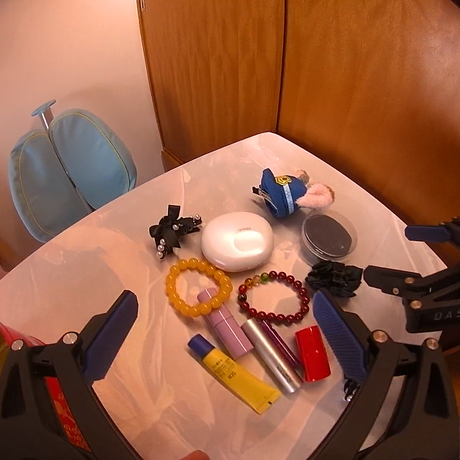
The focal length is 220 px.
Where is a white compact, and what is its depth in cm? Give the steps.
Location: (237, 244)
Opposite edges: (200, 242), (274, 242)
Size in pixels = 274 − 200 = 74 px
Physical size ≈ 8.3 cm
Distance = focal length × physical size / size in pixels = 220 × 8.3 / 74 = 24.7 cm
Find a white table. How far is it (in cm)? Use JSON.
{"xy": [68, 283], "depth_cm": 23.3}
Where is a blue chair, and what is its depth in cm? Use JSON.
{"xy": [68, 177], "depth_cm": 55.3}
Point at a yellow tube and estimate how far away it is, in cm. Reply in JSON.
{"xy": [234, 372], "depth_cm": 16.5}
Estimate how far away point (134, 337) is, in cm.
19.7
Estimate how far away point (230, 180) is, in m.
0.338
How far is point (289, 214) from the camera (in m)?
0.292
